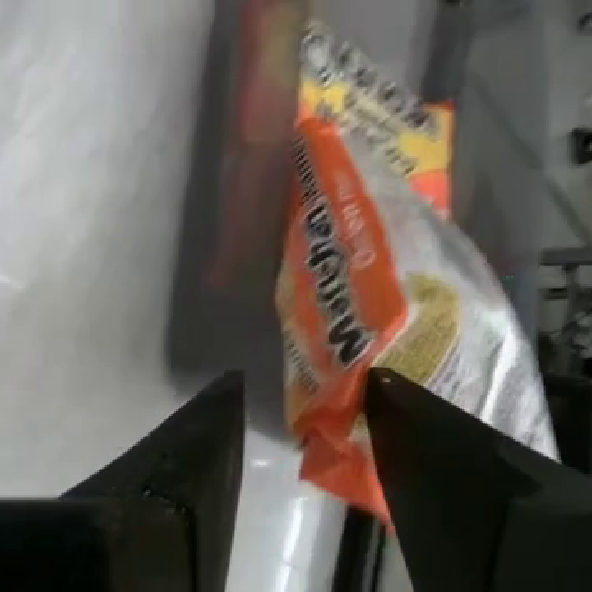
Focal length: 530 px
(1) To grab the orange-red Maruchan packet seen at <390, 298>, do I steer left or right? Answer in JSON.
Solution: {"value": "right"}
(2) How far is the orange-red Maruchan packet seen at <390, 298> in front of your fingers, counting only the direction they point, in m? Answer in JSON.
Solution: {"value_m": 0.018}
